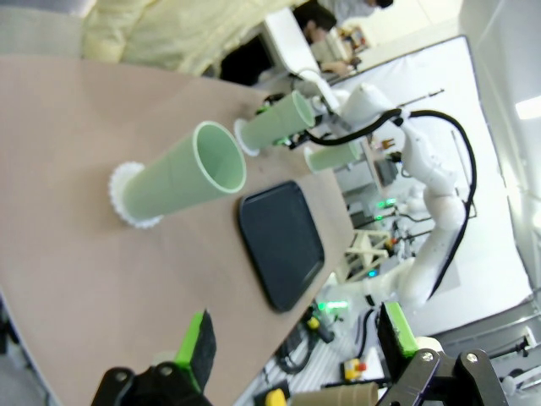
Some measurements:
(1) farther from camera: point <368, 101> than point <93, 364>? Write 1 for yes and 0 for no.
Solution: 1
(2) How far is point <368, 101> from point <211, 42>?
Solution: 42.1 cm
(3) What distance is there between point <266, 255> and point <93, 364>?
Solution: 42.8 cm
